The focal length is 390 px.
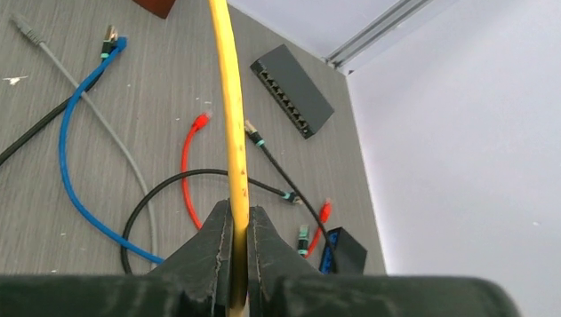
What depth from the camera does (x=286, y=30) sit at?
2.794 ft

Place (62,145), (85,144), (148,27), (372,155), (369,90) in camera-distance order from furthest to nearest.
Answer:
(369,90) → (372,155) → (148,27) → (85,144) → (62,145)

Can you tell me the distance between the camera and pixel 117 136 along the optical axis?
16.77 inches

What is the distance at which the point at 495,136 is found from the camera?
0.636 metres

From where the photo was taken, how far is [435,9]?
0.788 meters

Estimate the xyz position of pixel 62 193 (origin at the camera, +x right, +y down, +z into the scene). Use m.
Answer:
(-0.213, 0.034, 0.356)

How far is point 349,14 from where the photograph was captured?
2.757 ft

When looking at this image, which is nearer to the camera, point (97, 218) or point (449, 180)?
point (97, 218)

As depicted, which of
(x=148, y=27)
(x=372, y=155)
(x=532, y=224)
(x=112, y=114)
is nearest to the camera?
(x=112, y=114)

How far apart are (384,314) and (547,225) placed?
63.3 centimetres

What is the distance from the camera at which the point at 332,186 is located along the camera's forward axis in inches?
26.59

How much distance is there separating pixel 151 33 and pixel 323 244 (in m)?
0.398

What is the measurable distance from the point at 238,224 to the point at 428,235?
0.617 metres

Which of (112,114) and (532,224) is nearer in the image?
(112,114)

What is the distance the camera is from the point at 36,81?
1.262 ft

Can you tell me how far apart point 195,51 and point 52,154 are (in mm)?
283

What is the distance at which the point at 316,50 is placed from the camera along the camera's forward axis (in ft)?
2.998

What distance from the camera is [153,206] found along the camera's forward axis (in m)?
0.419

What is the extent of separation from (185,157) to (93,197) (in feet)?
0.405

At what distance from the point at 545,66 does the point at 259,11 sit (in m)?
0.507

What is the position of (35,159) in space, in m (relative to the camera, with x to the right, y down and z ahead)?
(-0.237, 0.001, 0.351)

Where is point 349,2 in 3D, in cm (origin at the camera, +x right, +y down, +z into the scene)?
(14.0, -32.2, 81.3)

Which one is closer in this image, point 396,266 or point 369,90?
point 396,266
